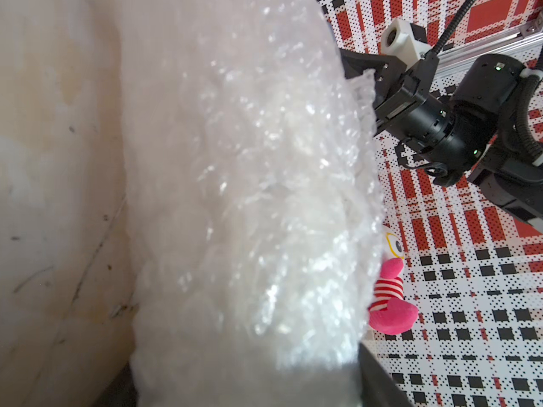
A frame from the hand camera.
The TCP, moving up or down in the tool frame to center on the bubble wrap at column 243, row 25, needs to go 9cm up.
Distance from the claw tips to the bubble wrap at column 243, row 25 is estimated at 9cm.
